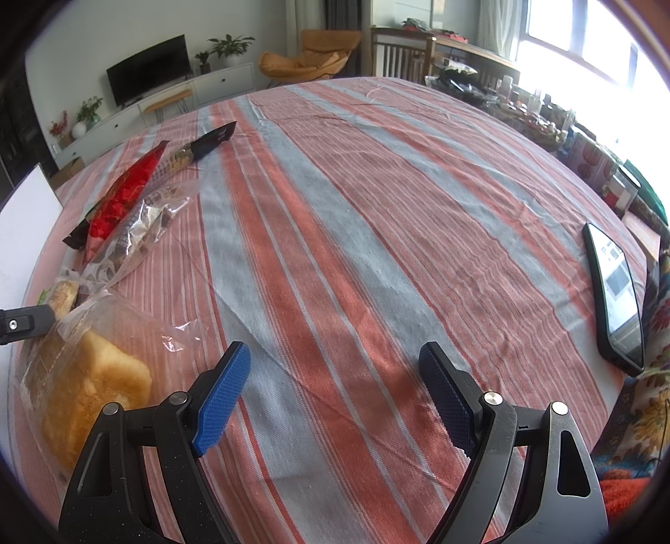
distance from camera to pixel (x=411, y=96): 40 cm
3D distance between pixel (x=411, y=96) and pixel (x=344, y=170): 35 cm
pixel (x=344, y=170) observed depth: 22 cm
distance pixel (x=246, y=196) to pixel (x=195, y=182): 8 cm
